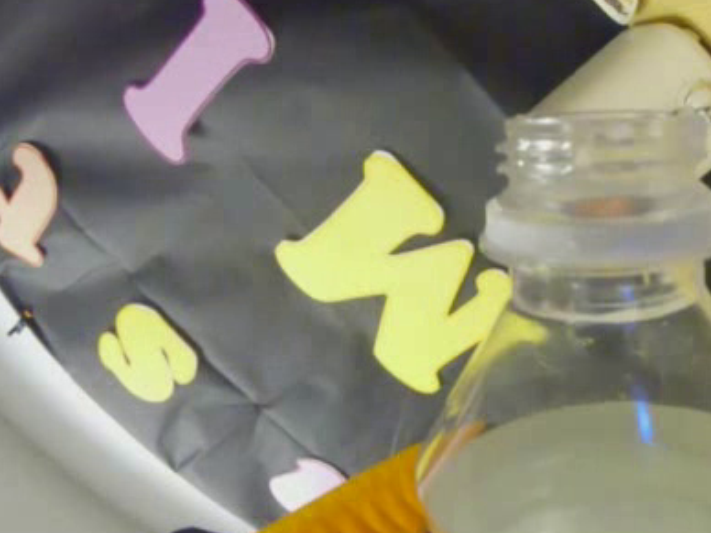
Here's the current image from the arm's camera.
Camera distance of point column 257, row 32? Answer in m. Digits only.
0.775

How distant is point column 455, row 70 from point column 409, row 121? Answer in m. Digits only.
0.096

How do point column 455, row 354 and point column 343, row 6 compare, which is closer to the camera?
point column 343, row 6

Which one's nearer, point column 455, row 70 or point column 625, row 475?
point column 625, row 475

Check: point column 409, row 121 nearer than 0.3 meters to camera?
no

